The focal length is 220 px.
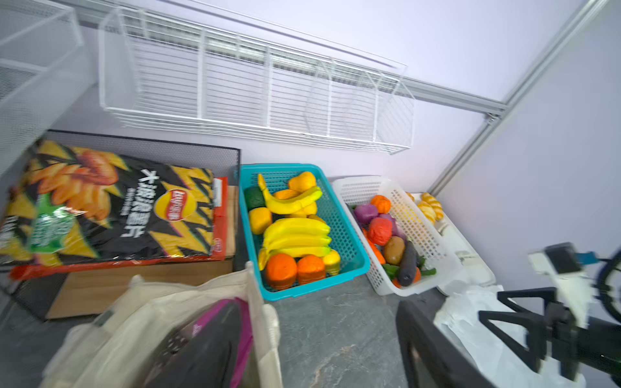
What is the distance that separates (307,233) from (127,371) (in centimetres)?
35.3

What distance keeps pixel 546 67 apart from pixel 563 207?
0.377m

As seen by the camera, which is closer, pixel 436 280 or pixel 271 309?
pixel 271 309

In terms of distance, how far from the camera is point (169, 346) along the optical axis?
300 millimetres

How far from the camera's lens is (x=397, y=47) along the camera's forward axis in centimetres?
50.5

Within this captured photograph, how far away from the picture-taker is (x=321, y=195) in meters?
0.662

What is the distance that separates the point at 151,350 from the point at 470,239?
0.958m

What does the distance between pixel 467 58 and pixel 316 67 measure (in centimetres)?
41.3

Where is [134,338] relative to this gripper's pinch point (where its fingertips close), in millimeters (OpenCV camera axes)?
(-209, 110, 160)

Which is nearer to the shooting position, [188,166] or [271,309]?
[271,309]

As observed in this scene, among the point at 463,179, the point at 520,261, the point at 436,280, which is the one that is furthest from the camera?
the point at 463,179

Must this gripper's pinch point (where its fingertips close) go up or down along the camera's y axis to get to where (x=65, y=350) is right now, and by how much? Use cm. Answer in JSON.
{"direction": "down", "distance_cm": 8.4}

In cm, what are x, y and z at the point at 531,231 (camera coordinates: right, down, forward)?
(65.8, 11.3, 65.7)

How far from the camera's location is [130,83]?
15.31 inches

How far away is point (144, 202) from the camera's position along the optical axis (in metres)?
0.336

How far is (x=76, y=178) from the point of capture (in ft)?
0.953

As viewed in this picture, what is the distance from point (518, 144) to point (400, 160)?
0.353 meters

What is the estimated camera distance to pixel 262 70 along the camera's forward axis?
18.30 inches

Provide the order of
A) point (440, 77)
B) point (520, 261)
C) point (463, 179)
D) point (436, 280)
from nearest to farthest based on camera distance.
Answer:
point (436, 280) → point (440, 77) → point (520, 261) → point (463, 179)

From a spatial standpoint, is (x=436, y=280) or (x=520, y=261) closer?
(x=436, y=280)

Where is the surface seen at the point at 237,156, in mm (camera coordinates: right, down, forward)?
(-149, -64, 426)

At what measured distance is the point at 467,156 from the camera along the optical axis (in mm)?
821

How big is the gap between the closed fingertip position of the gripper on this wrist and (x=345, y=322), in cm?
47.6

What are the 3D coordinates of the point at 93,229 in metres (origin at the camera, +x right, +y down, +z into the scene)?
(-0.288, 0.046, 0.284)

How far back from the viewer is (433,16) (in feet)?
1.567

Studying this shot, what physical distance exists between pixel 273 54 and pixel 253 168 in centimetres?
27.1

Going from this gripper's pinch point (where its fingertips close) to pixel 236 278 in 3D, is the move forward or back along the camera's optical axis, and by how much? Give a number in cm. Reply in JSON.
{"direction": "forward", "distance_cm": 17.0}
